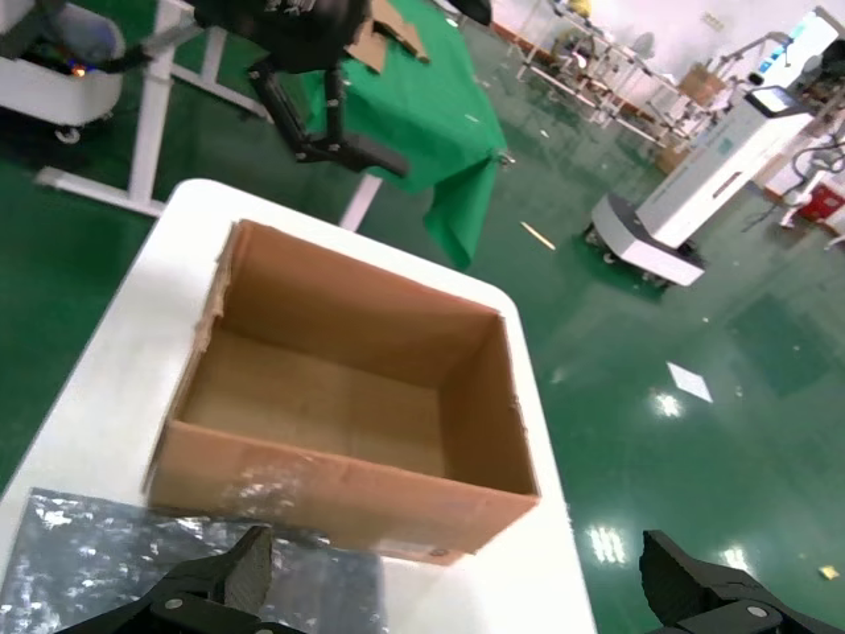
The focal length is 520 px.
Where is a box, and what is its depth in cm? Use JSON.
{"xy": [345, 406], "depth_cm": 62.4}
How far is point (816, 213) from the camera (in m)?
6.601
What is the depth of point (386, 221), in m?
2.369
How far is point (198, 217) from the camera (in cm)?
72.5
